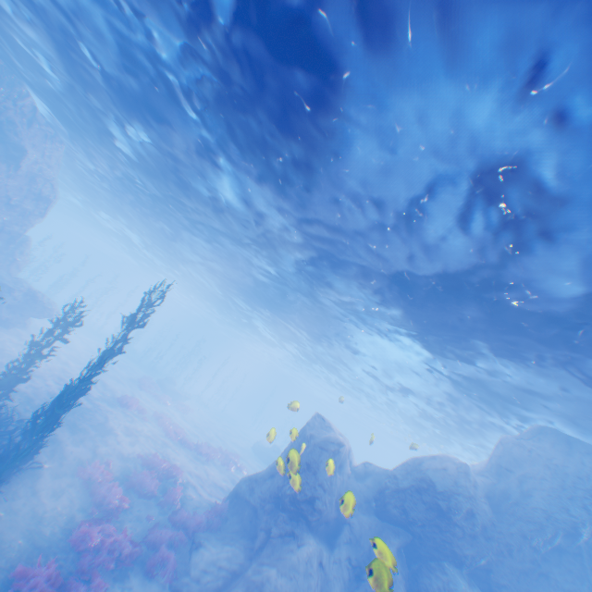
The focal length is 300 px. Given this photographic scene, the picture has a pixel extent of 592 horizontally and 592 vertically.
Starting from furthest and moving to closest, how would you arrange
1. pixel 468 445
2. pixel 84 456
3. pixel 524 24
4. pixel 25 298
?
pixel 468 445
pixel 25 298
pixel 84 456
pixel 524 24

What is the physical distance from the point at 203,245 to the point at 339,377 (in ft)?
75.8

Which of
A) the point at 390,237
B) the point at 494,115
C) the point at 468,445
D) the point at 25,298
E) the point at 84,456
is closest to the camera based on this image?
the point at 494,115

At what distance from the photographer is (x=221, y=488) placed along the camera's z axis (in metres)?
18.6

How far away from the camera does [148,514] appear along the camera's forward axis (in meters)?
13.3

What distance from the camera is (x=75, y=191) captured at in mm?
34125

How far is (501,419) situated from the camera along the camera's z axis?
59.5 feet

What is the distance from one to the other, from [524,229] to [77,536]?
16.5 m

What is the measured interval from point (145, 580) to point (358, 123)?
53.8 feet

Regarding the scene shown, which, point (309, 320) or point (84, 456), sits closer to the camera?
point (84, 456)

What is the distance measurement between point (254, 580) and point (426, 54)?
15374 millimetres

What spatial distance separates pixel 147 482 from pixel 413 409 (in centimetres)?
2350

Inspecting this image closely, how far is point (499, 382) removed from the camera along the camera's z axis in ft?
47.3

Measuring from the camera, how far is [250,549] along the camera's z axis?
39.8 feet

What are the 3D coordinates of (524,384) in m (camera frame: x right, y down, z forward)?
(10.24, 3.97, 13.29)

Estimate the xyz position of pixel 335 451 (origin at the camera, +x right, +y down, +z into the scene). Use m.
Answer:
(1.78, 7.05, 13.39)

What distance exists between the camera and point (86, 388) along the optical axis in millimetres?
11375

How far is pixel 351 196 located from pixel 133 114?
10725 mm

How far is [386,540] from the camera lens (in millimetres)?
12453

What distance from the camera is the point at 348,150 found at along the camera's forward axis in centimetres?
828

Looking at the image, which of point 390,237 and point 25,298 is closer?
point 390,237

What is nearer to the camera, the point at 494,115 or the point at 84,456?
the point at 494,115

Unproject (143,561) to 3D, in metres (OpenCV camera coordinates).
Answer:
(-5.78, 10.07, 11.25)
